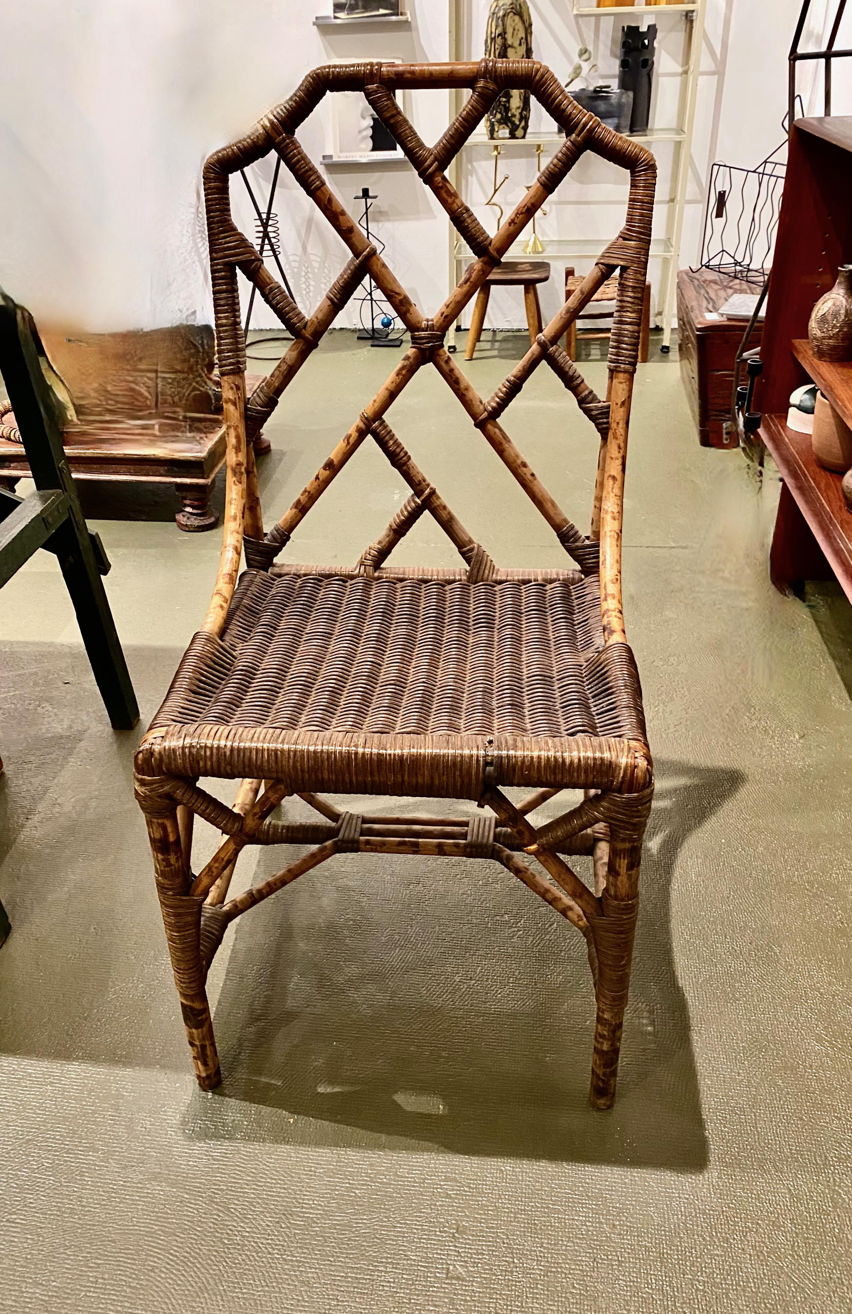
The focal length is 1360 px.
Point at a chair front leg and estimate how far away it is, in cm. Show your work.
Position in the image: (181, 933)
Edges: (153, 791), (210, 1088)
Size in pixels = √((210 - 153)² + (1088 - 791)²) = 302 px
Physical size ≈ 33.3 cm
Depth = focal length · physical size / size in pixels = 1360 · 33.3 / 302 = 150.0 cm
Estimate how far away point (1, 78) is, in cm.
135.2
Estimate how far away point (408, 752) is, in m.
1.385
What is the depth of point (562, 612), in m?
1.688
